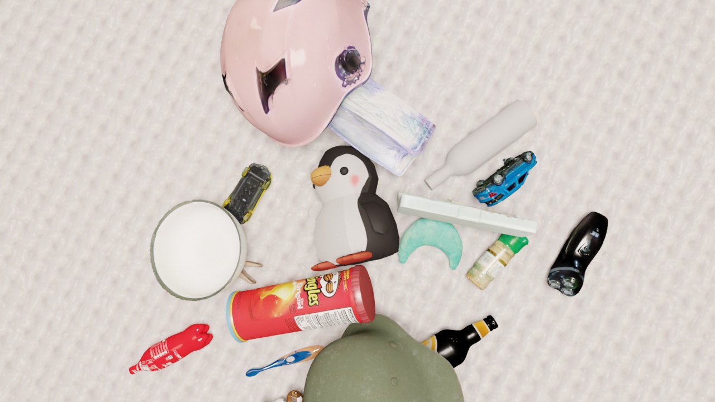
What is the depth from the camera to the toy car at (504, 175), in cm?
80.9
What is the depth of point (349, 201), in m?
0.728
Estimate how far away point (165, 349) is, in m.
0.806
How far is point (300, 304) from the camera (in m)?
0.742
